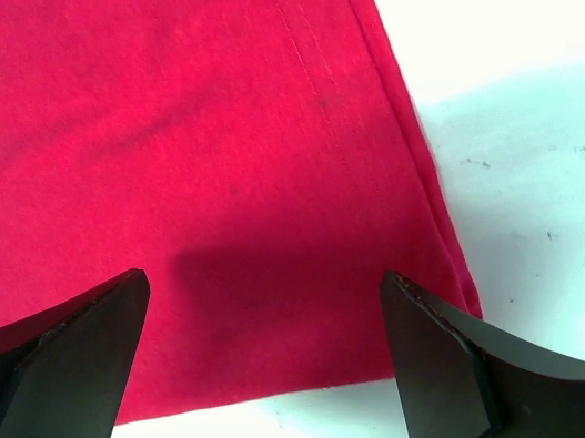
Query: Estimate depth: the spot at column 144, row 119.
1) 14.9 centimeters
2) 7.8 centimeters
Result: 1)
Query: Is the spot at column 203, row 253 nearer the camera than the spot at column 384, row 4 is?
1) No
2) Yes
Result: 1)
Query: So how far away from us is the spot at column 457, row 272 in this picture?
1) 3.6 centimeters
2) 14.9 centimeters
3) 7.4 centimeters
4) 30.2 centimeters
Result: 2)
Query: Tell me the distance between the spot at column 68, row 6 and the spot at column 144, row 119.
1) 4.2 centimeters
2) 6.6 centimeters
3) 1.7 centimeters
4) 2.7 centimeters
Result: 1)
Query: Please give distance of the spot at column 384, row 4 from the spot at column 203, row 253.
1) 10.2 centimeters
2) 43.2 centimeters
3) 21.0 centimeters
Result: 1)
